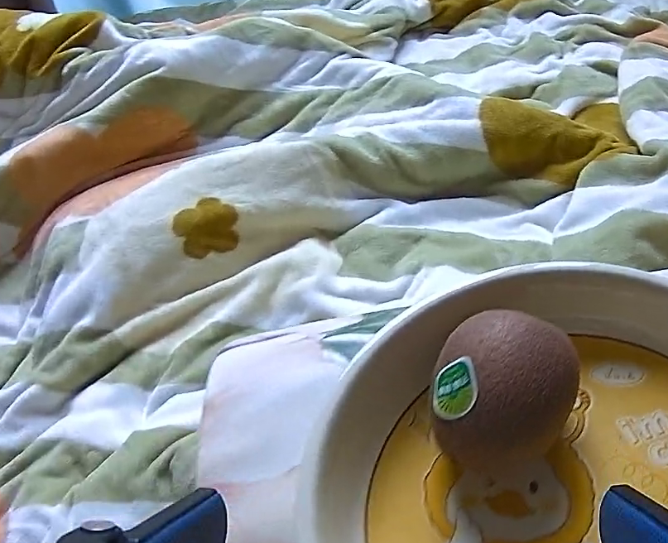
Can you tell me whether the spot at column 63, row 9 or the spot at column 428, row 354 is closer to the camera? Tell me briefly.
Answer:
The spot at column 428, row 354 is closer.
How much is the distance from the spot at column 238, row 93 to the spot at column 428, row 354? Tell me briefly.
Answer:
approx 577 millimetres
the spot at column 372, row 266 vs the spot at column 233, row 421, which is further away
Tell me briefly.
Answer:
The spot at column 372, row 266 is further.
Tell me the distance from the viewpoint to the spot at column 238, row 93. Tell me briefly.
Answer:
That's 728 millimetres.
